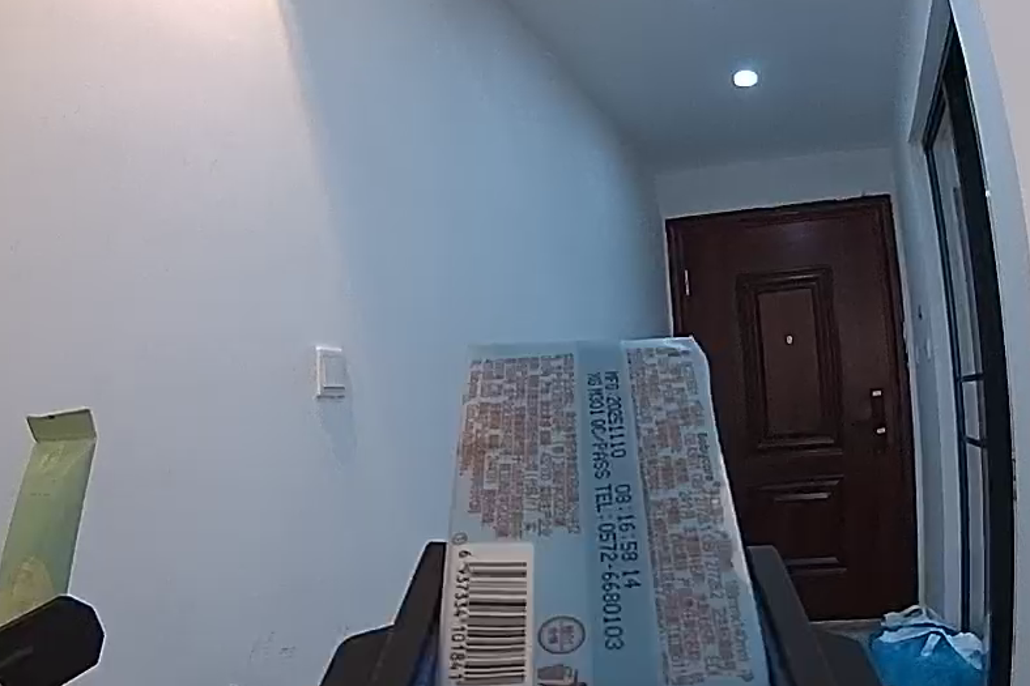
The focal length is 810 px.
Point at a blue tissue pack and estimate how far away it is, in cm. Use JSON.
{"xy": [598, 673], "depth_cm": 8.8}
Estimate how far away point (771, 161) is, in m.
4.08
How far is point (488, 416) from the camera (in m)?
0.12
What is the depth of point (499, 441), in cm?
11.9
